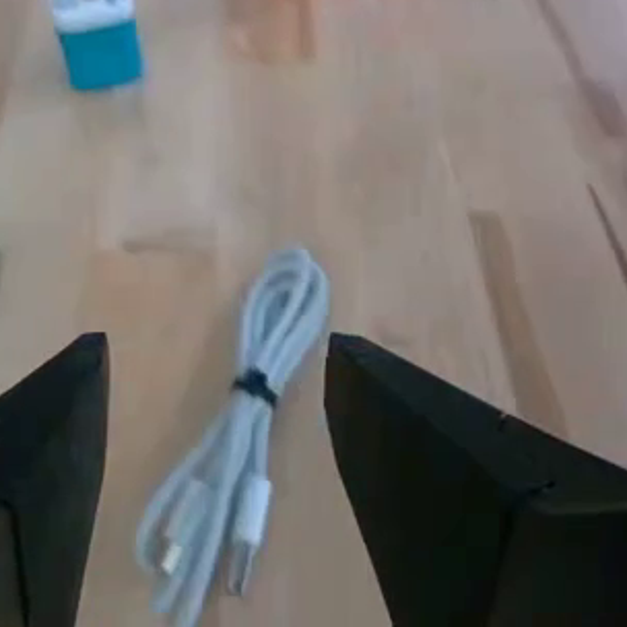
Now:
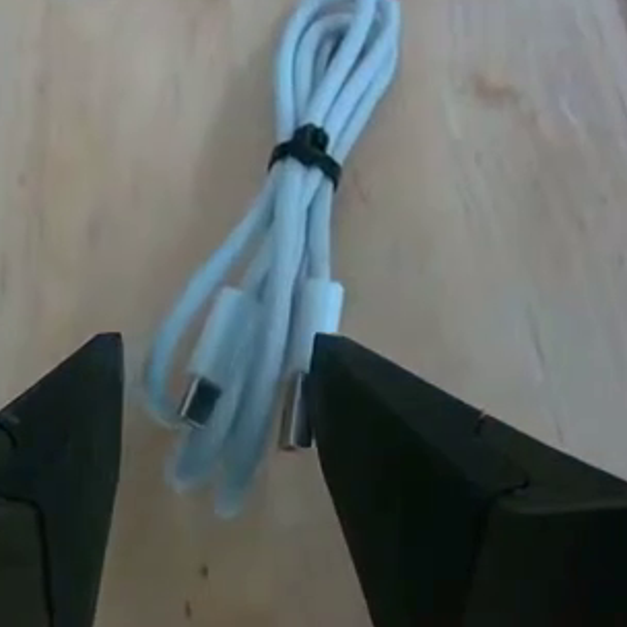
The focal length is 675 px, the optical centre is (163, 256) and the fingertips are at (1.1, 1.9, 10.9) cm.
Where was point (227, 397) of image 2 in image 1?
[188, 555]
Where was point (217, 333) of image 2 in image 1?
[185, 511]
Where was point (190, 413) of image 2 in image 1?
[164, 565]
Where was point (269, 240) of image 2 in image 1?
[225, 446]
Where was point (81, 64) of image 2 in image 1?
[111, 303]
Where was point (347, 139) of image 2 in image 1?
[284, 374]
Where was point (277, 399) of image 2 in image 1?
[221, 559]
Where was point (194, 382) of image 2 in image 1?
[168, 544]
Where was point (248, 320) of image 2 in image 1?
[206, 504]
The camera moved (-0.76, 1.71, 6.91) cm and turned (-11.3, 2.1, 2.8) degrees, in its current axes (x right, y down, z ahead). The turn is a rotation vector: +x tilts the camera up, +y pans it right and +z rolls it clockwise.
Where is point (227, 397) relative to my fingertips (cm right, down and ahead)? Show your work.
Match in image 1: (188, 555)
Lens distortion: small
With the camera's turn undone = (188, 555) rotated by (11.3, -2.1, -2.8) degrees = (173, 406)
Parallax in x = 173 - 227 = -54 px
Pixels from centre = 173 - 163 = 10 px
Depth = (focal length * move right - pixels from centre * move ahead) / parallax = (675 * (-0.76) - 10 * 6.91) / (-54) = (-513 - 69.1) / (-54) = -582.1 / (-54) = 10.8 cm
Right of the camera = (x - centre x) * depth / focal length = (227 - 163) * 10.8 / 675 = 1.0 cm
Down from the camera = (y - centre y) * depth / focal length = (397 - 256) * 10.8 / 675 = 2.3 cm
From the fingertips = (right, down, depth) - fingertips = (1.0, 2.3, 10.8) - (1.1, 1.9, 10.9) = (-0.1, 0.4, -0.1) cm
Would the fingertips close on that exact spot? yes
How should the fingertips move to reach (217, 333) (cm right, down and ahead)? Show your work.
Match in image 1: (185, 511)
Lens distortion: small
With the camera's turn undone = (185, 511) rotated by (11.3, -2.1, -2.8) degrees = (168, 367)
Parallax in x = 168 - 217 = -49 px
Pixels from centre = 168 - 163 = 5 px
Depth = (focal length * move right - pixels from centre * move ahead) / parallax = (675 * (-0.76) - 5 * 6.91) / (-49) = (-513 - 34.55) / (-49) = -547.55 / (-49) = 11.2 cm
Right of the camera = (x - centre x) * depth / focal length = (217 - 163) * 11.2 / 675 = 0.9 cm
Down from the camera = (y - centre y) * depth / focal length = (333 - 256) * 11.2 / 675 = 1.3 cm
From the fingertips = (right, down, depth) - fingertips = (0.9, 1.3, 11.2) - (1.1, 1.9, 10.9) = (-0.2, -0.6, 0.3) cm
Would the fingertips close on that exact spot? yes
